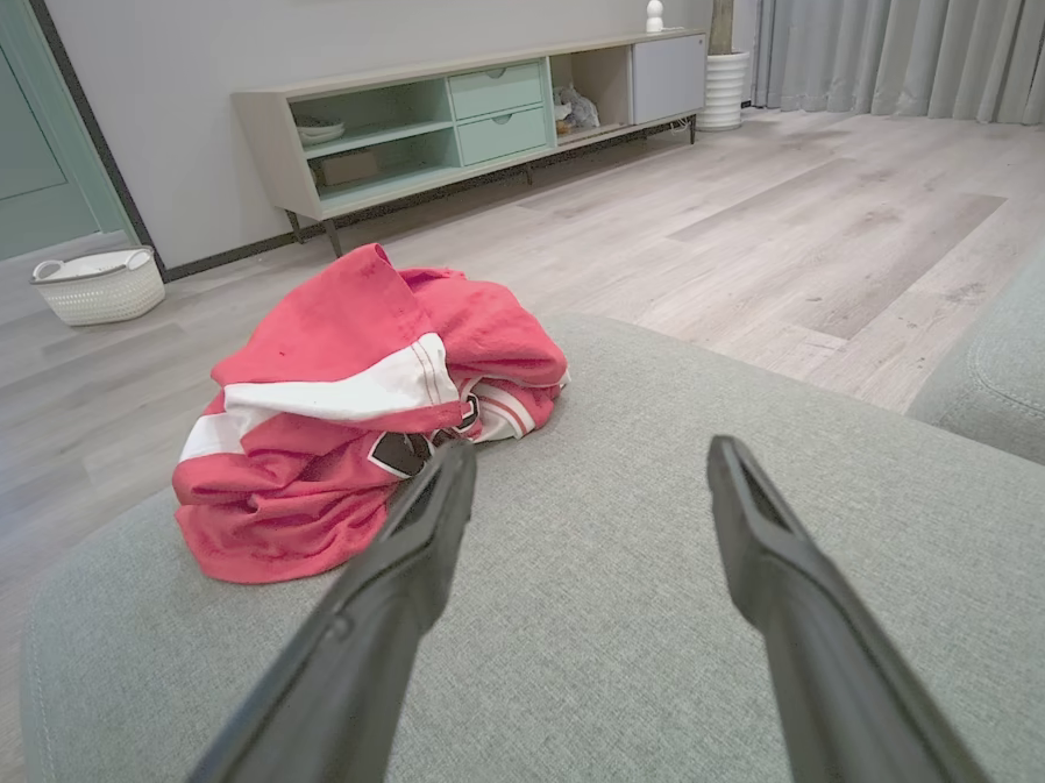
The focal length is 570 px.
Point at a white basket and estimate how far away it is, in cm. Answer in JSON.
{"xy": [100, 285], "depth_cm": 157.9}
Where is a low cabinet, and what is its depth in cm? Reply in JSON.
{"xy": [464, 120], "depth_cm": 201.4}
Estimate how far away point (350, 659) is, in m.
0.066
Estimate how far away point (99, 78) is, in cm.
155.3
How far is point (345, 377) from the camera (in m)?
0.341
